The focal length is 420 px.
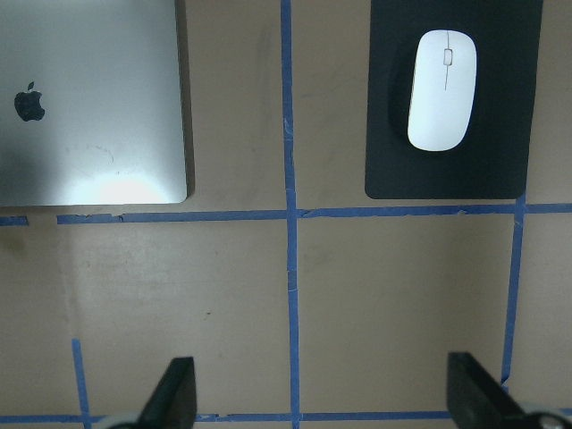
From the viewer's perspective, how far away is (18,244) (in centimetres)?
44.8

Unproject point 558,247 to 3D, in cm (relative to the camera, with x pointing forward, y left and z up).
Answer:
(43.9, -28.6, -3.5)

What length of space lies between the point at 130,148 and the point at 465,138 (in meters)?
0.338

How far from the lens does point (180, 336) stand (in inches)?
18.30

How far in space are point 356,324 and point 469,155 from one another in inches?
8.45

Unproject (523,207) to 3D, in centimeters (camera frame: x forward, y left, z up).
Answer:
(43.1, -24.5, 0.7)

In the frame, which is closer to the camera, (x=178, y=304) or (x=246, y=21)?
(x=246, y=21)

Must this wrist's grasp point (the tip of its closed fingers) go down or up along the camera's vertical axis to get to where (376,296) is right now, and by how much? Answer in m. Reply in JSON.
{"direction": "down", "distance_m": 0.031}

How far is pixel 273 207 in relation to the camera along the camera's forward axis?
1.429 feet

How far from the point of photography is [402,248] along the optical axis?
44.2 centimetres

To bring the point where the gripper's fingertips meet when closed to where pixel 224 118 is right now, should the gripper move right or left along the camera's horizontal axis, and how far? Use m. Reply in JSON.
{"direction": "left", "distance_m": 0.075}

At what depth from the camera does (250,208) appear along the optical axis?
43.6 cm

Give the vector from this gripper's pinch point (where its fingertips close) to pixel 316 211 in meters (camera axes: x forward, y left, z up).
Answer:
(0.275, -0.019, 0.061)

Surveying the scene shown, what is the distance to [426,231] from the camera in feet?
1.436

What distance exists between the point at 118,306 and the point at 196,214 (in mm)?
137

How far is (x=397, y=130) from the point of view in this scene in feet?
1.372

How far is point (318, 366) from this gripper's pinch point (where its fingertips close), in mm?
330

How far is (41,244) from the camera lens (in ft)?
1.470

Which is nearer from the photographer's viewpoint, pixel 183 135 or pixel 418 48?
pixel 418 48

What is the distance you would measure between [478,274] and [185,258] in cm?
31.5

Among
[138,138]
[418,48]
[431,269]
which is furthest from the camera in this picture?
[431,269]

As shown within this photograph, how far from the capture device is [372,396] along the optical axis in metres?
0.475

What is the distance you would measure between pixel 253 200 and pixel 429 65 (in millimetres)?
214

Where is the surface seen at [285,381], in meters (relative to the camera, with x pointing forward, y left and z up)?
(0.473, 0.003, -0.190)

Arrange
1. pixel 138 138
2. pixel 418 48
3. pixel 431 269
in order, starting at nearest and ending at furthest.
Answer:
pixel 418 48, pixel 138 138, pixel 431 269

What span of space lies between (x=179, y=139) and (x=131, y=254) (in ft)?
0.444

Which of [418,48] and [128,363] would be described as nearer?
[418,48]
